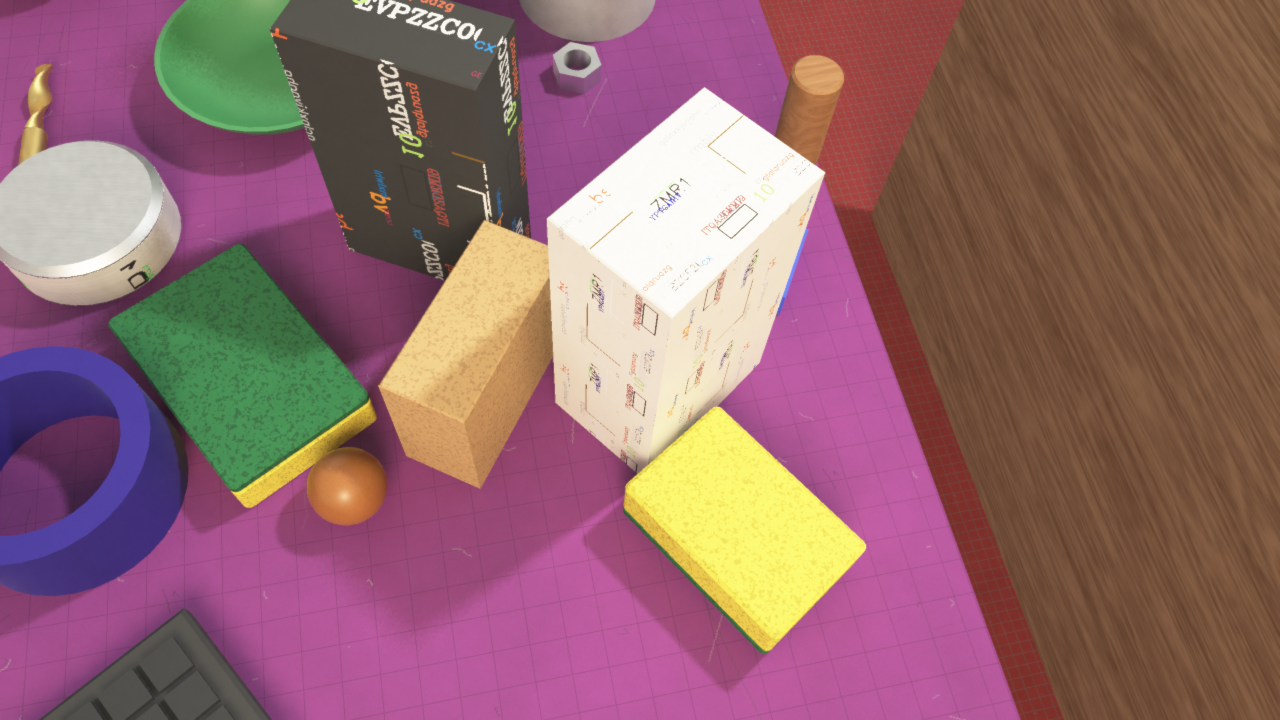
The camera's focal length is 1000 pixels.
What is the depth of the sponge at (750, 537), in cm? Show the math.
Physical size ≈ 9.3 cm
Edges: (662, 452), (816, 601)
Size in pixels = sqrt((816 - 662)^2 + (601 - 452)^2) = 214 px
Distance = focal length * physical size / size in pixels = 1000 * 9.3 / 214 = 43.5 cm
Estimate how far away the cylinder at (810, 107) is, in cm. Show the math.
Physical size ≈ 2.6 cm
Edges: (784, 99), (832, 115)
Size in pixels = sqrt((832 - 784)^2 + (115 - 99)^2) = 51 px
Distance = focal length * physical size / size in pixels = 1000 * 2.6 / 51 = 51.0 cm
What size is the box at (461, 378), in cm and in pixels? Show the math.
Physical size ≈ 11.8 cm
Edges: (416, 460), (537, 241)
Size in pixels = sqrt((537 - 416)^2 + (460 - 241)^2) = 250 px
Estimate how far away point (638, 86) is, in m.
0.602
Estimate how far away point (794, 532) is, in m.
0.442
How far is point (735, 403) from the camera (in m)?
0.507
